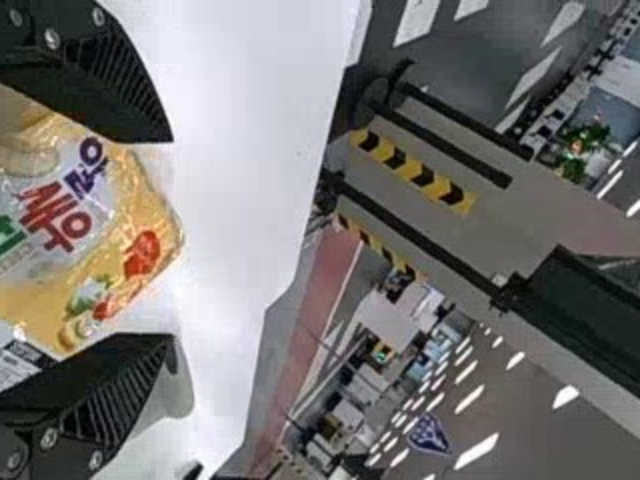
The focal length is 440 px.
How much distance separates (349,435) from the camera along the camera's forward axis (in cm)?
995.9

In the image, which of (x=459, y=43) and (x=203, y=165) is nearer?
(x=203, y=165)

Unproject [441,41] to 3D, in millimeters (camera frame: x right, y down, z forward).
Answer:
(773, -1272, 2753)

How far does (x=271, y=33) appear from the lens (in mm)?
360

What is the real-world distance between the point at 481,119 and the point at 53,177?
5.797 metres

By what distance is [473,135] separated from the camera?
2837 millimetres

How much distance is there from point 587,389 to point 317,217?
1.803m

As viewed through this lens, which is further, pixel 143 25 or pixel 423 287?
pixel 423 287

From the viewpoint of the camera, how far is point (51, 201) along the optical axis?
281mm

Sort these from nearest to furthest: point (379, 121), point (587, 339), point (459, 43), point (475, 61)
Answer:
point (587, 339) < point (379, 121) < point (459, 43) < point (475, 61)

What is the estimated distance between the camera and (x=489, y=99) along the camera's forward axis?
16.655ft

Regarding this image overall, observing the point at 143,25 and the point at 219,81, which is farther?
the point at 219,81

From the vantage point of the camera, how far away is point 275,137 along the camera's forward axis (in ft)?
1.511

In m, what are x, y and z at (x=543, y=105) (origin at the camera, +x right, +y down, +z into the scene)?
(4.899, -2.969, 9.472)

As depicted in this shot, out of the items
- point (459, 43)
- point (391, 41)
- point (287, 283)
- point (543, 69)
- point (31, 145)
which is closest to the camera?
point (31, 145)

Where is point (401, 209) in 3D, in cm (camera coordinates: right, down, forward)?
(47.9, -18.3, 257.1)

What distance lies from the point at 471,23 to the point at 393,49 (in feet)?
3.532

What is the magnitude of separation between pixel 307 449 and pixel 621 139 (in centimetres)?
1178.9

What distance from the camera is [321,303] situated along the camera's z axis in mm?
4592

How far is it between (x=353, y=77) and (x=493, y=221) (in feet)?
3.413

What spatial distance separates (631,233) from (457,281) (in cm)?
99.2

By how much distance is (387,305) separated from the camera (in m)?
6.809

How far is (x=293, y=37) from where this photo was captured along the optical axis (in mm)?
388
